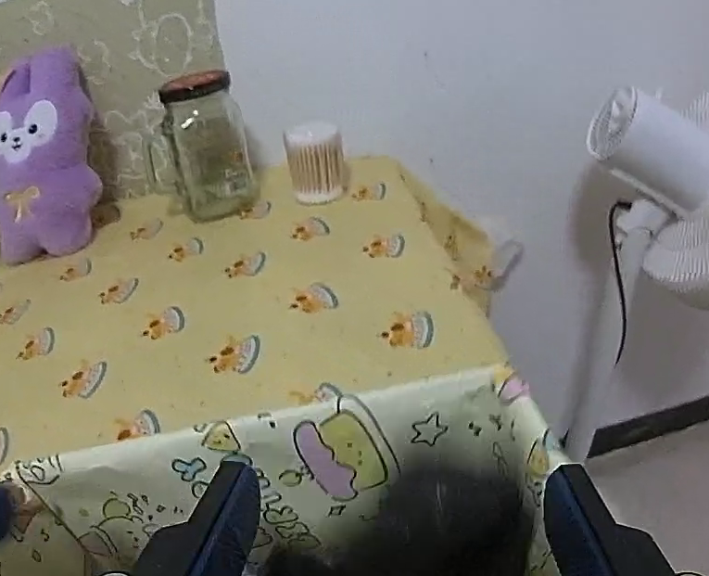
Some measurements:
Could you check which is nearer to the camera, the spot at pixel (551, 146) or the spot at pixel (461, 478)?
spot at pixel (461, 478)
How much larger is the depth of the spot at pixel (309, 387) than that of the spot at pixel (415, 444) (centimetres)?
14.5
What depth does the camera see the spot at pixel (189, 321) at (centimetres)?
41.9
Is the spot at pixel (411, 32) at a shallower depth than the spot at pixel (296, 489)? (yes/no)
no
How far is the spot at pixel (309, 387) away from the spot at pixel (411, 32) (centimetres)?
44.7
